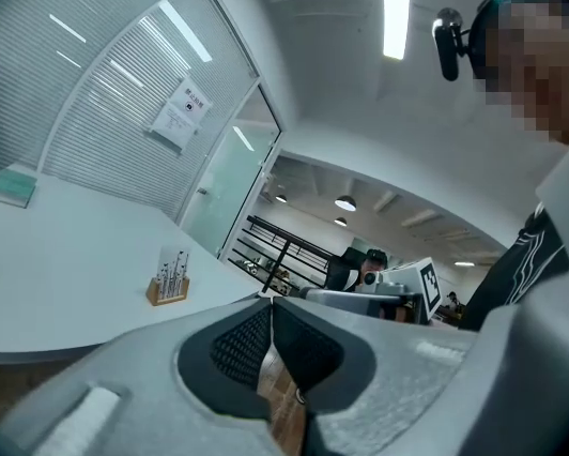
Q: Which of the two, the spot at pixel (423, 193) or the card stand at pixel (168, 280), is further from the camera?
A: the spot at pixel (423, 193)
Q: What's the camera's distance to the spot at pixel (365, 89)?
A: 1.87 meters
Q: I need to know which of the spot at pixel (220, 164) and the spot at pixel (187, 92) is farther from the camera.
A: the spot at pixel (220, 164)
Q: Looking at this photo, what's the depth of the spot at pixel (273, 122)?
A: 2.00 meters
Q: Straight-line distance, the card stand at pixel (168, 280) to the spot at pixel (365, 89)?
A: 3.14 meters
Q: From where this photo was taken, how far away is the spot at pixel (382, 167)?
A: 1.93 meters
